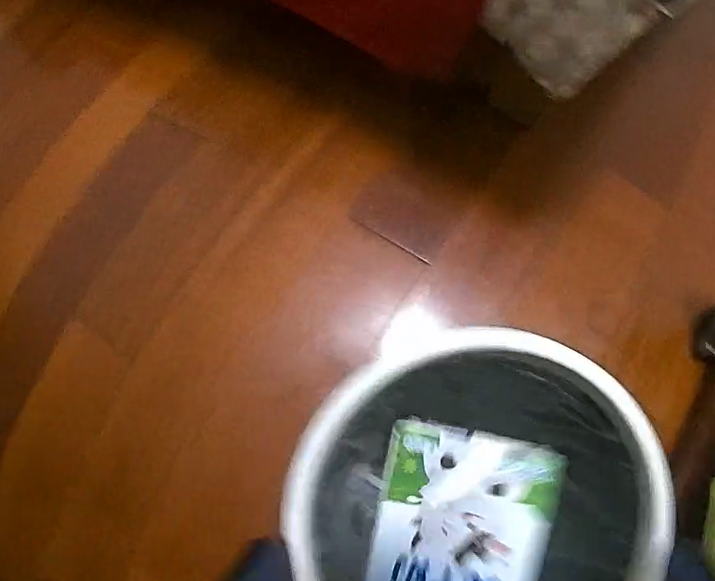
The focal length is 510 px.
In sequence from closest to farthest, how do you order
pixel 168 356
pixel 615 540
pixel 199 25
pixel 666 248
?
pixel 615 540, pixel 168 356, pixel 666 248, pixel 199 25

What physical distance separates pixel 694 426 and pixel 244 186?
2.108 feet

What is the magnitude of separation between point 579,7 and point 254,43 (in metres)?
0.51

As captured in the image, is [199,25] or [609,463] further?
[199,25]

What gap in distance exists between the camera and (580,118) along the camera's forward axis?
0.69 meters

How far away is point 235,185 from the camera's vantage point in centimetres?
63.9

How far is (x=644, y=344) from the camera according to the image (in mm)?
576

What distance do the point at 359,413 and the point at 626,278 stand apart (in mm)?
484

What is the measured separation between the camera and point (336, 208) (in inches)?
24.70

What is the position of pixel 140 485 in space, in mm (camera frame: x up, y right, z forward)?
(-208, -265, 522)

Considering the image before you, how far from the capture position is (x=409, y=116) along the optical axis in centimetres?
67.5

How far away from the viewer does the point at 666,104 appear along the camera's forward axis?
28.26 inches

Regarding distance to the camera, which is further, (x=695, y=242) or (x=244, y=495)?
(x=695, y=242)

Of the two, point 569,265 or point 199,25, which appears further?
point 199,25

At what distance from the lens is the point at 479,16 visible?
475mm

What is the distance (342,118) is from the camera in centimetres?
67.2

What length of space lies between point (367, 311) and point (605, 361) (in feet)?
0.99

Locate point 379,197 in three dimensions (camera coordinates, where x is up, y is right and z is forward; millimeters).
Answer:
(118, 24, 633)

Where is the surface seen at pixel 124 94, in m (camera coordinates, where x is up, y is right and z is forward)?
(0.320, -0.376, 0.694)

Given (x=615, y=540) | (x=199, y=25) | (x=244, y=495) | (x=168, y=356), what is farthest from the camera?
(x=199, y=25)

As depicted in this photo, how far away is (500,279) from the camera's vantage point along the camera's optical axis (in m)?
0.60

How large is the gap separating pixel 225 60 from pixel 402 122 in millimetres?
300
